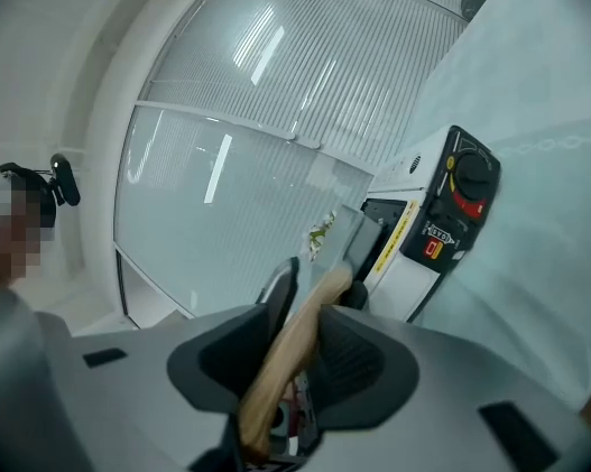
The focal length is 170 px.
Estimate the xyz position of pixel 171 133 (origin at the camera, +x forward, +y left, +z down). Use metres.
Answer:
(0.684, 0.667, -0.534)

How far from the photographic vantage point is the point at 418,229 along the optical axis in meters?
0.13

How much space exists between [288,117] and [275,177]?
0.25 m

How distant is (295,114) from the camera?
1.817ft

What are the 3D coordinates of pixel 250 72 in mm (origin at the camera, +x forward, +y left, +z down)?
(539, 197, -717)

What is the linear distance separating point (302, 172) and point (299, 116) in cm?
22.3

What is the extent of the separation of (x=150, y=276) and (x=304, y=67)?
151.3 cm

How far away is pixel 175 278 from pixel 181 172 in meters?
0.63

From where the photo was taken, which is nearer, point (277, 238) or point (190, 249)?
point (277, 238)

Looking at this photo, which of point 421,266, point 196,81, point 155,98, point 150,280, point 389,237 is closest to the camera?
point 421,266

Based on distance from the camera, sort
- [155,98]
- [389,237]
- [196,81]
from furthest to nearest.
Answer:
1. [155,98]
2. [196,81]
3. [389,237]

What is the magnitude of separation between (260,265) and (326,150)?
1.757 feet

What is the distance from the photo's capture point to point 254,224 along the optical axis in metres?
0.69

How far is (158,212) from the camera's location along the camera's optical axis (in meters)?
0.81

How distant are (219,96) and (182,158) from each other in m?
0.35

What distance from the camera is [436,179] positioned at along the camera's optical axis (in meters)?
0.12

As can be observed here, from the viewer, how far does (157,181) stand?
76.8 cm

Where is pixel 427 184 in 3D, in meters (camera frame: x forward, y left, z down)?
(0.126, -0.119, -0.044)

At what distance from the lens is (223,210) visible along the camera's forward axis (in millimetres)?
707

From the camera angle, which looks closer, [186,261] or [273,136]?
[273,136]

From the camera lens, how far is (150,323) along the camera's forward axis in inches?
58.10

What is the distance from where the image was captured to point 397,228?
0.515 feet

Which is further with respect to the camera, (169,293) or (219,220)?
(169,293)
